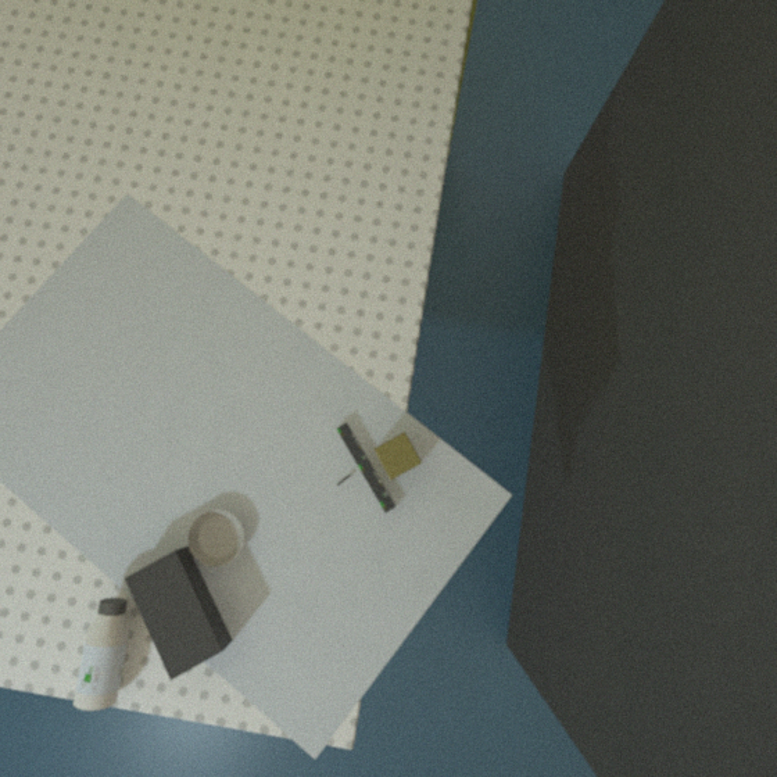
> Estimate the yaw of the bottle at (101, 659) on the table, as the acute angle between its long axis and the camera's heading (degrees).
Around 7°.
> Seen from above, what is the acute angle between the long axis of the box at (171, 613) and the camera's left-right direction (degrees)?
Around 61°.
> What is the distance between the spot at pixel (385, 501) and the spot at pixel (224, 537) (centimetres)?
Around 20 centimetres.
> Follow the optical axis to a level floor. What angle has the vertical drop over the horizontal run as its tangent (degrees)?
Around 81°.
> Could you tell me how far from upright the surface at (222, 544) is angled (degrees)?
Around 90°.
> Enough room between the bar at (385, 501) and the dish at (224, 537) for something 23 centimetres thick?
Nope.
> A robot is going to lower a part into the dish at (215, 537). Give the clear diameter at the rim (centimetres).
Around 7 centimetres.
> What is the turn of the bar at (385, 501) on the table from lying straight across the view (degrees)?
Around 59°.
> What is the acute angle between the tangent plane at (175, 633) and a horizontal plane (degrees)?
Around 0°.
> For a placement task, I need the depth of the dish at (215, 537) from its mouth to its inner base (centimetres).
Around 1 centimetre.
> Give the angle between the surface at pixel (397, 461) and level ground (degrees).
Around 0°.
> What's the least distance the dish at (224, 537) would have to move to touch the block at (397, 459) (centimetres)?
Around 18 centimetres.
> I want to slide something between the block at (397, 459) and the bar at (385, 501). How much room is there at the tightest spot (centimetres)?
Around 1 centimetre.
